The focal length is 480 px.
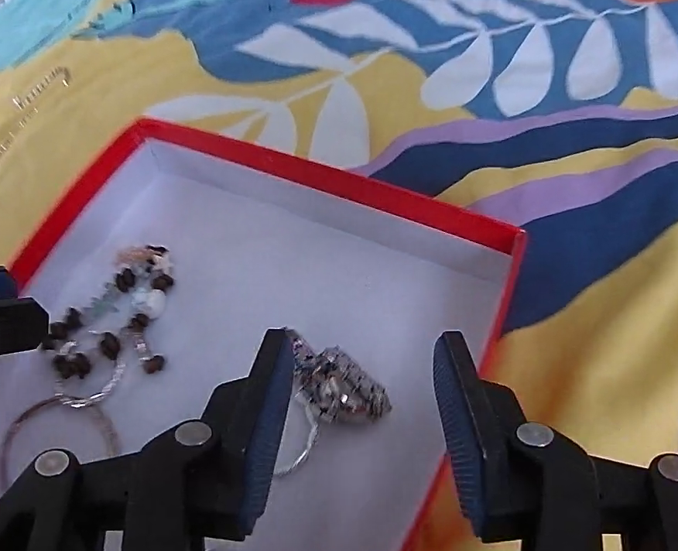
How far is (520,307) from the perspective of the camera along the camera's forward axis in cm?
18.5

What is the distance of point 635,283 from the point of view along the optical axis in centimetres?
17.1

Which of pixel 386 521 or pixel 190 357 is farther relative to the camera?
pixel 190 357

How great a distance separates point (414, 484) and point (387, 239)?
0.103 m

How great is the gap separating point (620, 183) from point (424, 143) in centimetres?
10.2

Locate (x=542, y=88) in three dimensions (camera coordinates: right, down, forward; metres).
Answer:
(0.123, -0.111, 0.254)

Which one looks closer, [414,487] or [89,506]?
[89,506]

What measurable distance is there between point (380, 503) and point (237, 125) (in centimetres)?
21.3

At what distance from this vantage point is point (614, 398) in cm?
14.0

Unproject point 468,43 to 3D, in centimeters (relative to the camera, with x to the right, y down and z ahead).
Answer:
(8.7, -15.6, 28.8)

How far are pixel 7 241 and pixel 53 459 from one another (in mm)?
241

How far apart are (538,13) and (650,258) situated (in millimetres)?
232

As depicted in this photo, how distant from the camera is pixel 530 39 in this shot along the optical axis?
11.20 inches

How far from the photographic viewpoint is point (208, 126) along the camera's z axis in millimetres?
269

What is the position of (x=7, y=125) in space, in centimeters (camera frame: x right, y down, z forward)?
(-28.1, -11.5, 31.5)

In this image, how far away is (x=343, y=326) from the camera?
196mm

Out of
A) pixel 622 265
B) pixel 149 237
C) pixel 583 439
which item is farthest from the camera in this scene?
pixel 149 237

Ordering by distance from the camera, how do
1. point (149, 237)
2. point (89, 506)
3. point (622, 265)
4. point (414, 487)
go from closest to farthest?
1. point (89, 506)
2. point (414, 487)
3. point (622, 265)
4. point (149, 237)

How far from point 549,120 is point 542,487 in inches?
8.79

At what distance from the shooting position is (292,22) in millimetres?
319

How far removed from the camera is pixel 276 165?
208 millimetres

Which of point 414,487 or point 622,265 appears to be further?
point 622,265

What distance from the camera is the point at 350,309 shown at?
7.85 inches
